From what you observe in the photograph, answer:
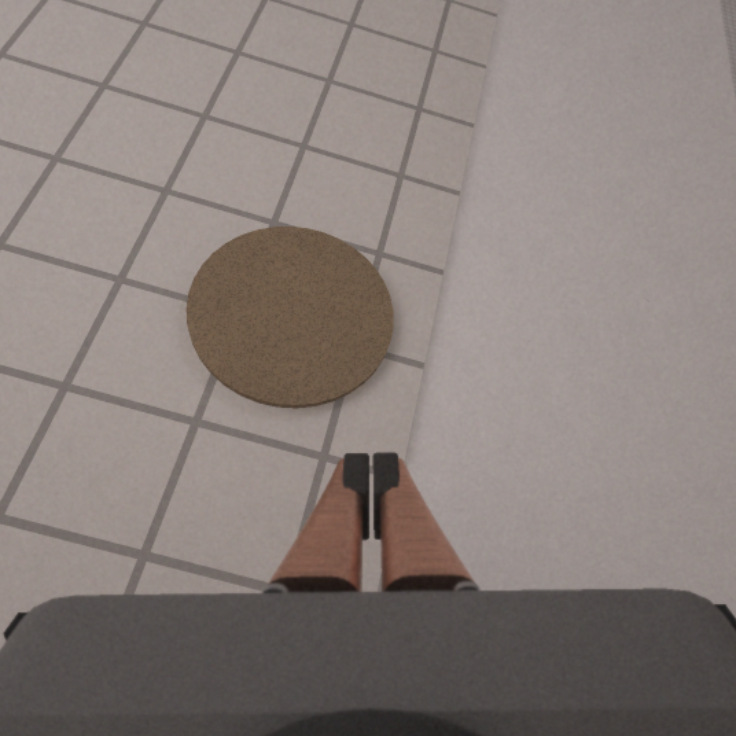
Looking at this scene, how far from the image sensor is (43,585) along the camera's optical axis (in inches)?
8.29

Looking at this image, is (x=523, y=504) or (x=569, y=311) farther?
(x=569, y=311)

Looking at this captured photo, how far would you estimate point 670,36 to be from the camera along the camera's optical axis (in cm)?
42.8

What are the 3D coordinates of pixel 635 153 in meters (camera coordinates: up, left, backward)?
(0.136, -0.169, -0.367)

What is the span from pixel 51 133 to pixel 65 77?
0.134ft

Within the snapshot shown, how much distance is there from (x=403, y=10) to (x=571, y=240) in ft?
0.649

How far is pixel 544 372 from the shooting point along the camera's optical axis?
287 millimetres

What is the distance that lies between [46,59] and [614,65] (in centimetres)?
35.8

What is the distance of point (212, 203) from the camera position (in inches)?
11.58

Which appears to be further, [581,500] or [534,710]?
[581,500]

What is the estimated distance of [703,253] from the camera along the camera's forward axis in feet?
1.114

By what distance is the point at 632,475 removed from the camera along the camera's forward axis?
270 mm

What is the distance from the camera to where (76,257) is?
26.9cm

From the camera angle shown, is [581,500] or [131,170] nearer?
[581,500]

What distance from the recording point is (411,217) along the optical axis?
312 mm

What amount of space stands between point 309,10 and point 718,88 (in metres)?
0.290

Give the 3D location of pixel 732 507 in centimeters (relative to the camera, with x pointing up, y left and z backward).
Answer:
(-6.6, -17.2, -27.2)
